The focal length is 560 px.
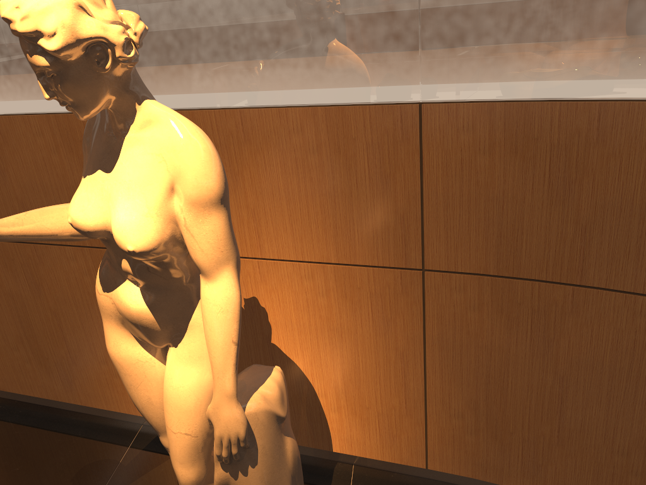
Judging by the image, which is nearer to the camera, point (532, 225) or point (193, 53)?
point (532, 225)

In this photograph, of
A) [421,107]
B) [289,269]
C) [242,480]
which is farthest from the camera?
[289,269]

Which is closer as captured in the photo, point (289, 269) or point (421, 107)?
point (421, 107)

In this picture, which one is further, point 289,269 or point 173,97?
point 289,269

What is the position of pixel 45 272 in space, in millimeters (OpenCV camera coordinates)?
(-1143, 123, 2305)

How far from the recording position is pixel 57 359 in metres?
2.52

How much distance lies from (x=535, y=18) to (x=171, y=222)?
3.24 ft

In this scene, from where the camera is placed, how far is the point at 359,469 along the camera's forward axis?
2.24m

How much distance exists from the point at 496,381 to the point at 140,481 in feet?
4.87

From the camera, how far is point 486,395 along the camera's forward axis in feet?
6.08

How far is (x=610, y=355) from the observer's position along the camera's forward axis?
1614 mm

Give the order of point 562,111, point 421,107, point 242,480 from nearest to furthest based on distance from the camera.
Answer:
point 242,480 < point 562,111 < point 421,107

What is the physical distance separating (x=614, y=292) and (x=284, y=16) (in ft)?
3.90

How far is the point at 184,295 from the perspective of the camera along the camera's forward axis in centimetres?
132

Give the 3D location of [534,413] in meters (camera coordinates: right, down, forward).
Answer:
(0.68, 0.55, 1.81)

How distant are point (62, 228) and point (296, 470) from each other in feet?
2.75

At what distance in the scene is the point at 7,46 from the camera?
6.26 ft

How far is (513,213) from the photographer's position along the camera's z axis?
1569 mm

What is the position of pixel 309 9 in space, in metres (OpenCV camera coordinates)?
(-0.04, -0.64, 1.53)

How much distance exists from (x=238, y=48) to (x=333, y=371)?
3.75 ft

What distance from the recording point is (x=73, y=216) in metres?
1.19

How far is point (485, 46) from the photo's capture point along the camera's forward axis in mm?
1426

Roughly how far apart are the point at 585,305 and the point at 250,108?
114 centimetres
